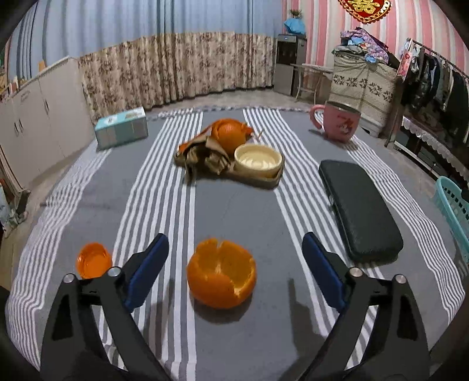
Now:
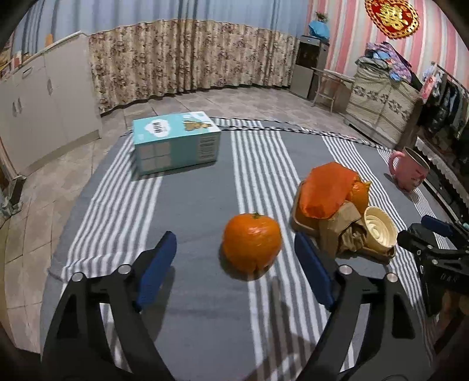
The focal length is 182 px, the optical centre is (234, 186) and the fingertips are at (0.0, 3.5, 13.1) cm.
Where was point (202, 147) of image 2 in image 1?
[135, 128]
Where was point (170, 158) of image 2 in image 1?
[116, 137]
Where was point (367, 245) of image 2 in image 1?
[237, 171]
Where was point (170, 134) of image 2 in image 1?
[115, 122]
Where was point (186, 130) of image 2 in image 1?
[125, 119]
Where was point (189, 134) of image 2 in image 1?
[125, 120]
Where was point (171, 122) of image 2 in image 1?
[119, 116]
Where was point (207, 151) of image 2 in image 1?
[139, 130]
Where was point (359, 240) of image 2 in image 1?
[218, 162]
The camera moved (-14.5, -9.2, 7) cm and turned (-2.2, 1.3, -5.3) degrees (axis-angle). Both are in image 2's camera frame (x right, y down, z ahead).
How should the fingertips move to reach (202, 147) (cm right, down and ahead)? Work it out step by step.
Same point in image 1: (135, 128)
Lens distortion: too large to triangulate
Depth ≈ 21.9 cm
Right of the camera ≈ -4.0 cm
Down from the camera ≈ -4.8 cm
From the fingertips = (right, down, depth) − fingertips = (-4.0, -4.8, 21.9) − (0.0, 3.5, 13.1) = (-4.0, -8.3, 8.8) cm
Between the fingers? no
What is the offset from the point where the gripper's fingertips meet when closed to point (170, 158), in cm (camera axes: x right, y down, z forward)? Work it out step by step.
Same point in image 1: (116, 137)
Lens distortion: too large to triangulate
Depth ≈ 20.6 cm
Right of the camera ≈ -7.6 cm
Down from the camera ≈ -3.4 cm
From the fingertips = (right, down, depth) − fingertips = (-7.6, -3.4, 20.6) − (0.0, 3.5, 13.1) = (-7.6, -6.9, 7.5) cm
Between the fingers? no
